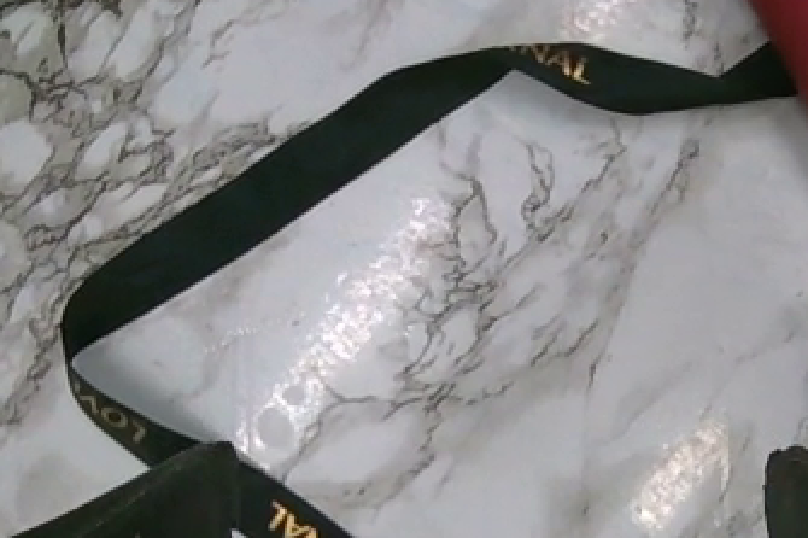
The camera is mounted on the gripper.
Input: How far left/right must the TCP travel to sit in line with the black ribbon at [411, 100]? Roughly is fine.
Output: That's 4 centimeters left.
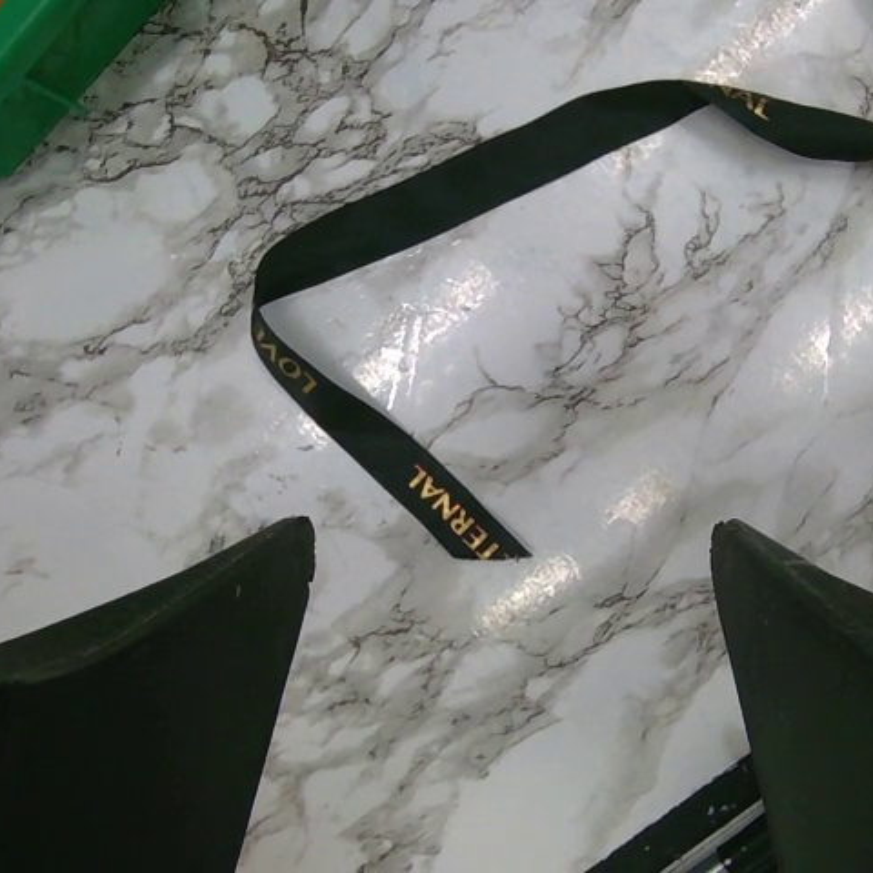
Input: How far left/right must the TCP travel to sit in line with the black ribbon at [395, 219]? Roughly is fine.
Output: That's 5 centimeters left.
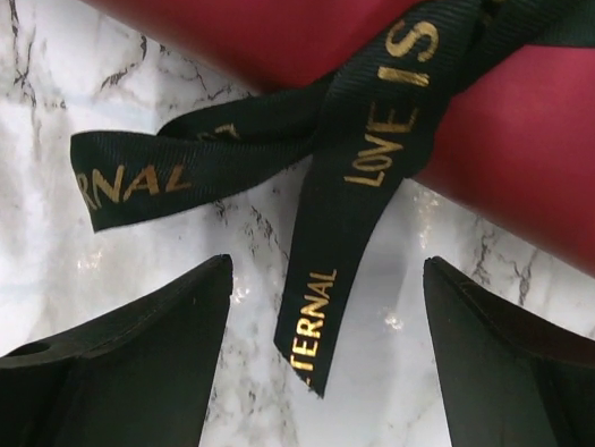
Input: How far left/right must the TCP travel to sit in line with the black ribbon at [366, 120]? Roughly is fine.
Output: That's 1 centimeter right.
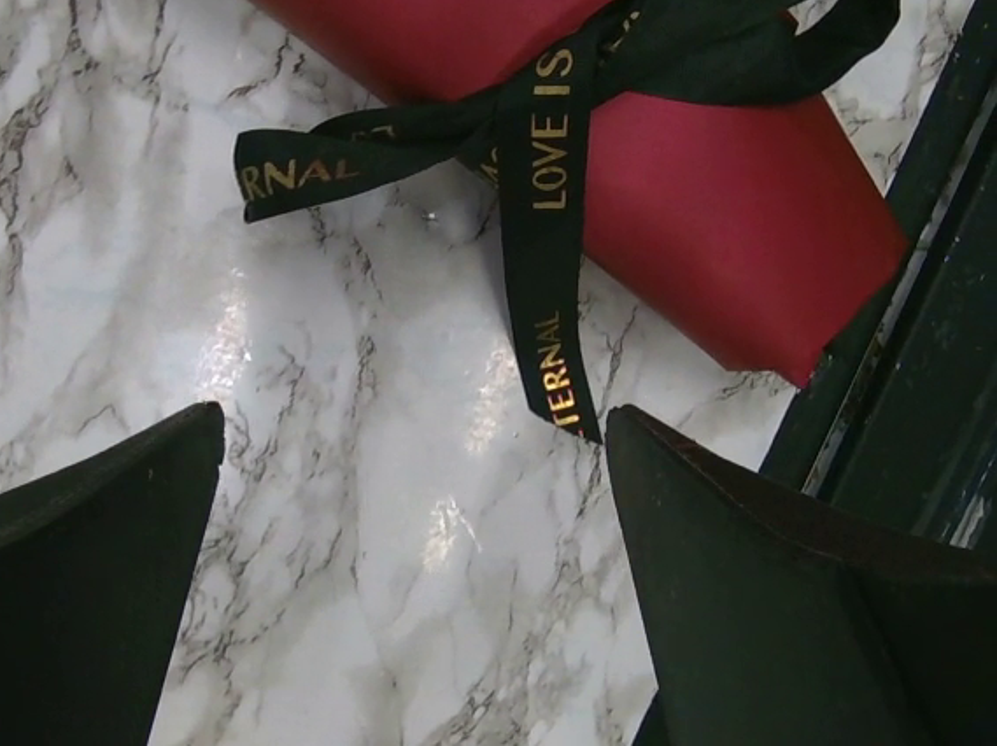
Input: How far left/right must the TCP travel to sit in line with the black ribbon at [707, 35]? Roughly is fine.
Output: That's 8 centimeters right.
